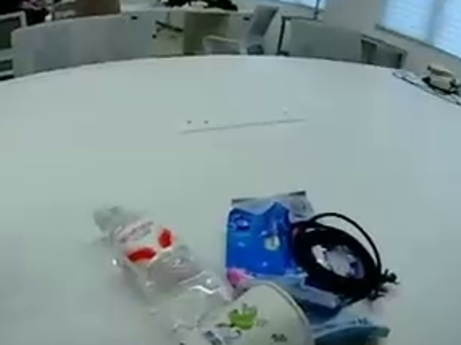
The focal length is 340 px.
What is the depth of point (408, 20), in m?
2.263
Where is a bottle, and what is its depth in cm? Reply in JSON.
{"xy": [174, 282], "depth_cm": 28.1}
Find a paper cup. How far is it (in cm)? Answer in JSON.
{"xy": [257, 336], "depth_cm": 22.5}
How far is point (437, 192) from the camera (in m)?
0.546
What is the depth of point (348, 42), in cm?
164.4
